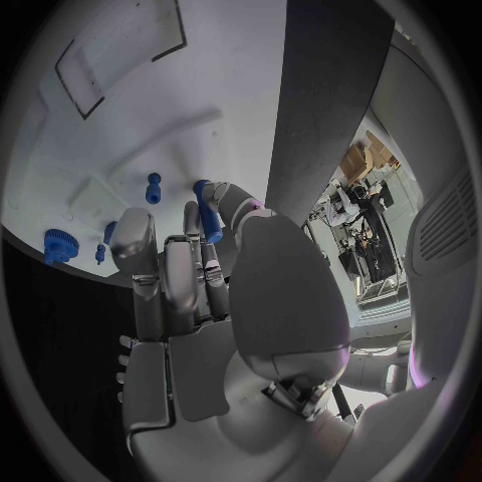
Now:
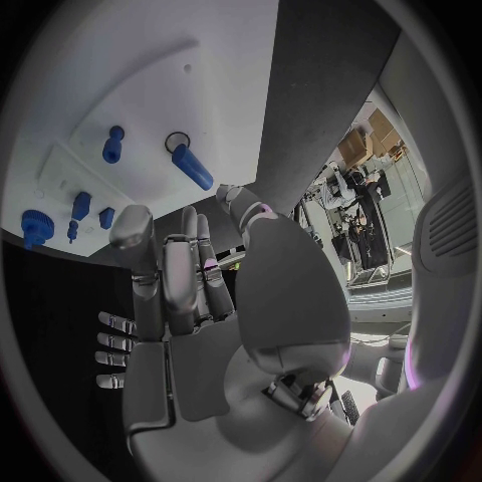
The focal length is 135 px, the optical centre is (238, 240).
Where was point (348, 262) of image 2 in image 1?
[357, 277]
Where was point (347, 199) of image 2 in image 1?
[352, 214]
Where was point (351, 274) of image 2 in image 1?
[361, 289]
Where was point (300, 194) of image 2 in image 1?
[305, 215]
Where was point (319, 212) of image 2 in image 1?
[325, 230]
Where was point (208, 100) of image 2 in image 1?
[228, 156]
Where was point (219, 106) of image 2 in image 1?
[236, 160]
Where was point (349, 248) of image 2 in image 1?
[357, 263]
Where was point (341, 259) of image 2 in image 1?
[350, 275]
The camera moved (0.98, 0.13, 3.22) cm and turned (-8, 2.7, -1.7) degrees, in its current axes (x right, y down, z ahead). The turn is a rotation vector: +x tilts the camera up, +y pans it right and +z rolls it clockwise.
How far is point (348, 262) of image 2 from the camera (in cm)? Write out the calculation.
Match in image 1: (357, 277)
Lens distortion: too large to triangulate
Depth ≈ 245.4 cm
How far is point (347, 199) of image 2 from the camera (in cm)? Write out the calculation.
Match in image 1: (352, 214)
Lens distortion: too large to triangulate
Depth ≈ 199.4 cm
